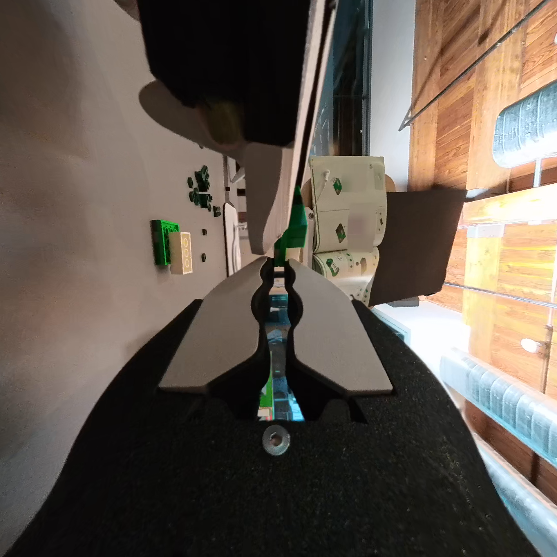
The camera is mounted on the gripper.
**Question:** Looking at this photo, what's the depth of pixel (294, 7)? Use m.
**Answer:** 0.047

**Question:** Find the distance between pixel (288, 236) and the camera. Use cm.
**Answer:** 11.8

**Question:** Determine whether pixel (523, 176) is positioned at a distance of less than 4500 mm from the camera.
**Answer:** Yes

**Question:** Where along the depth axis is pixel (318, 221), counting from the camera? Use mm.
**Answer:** 465

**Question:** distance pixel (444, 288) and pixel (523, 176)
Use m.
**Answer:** 1.688

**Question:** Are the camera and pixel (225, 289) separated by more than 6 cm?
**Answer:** Yes

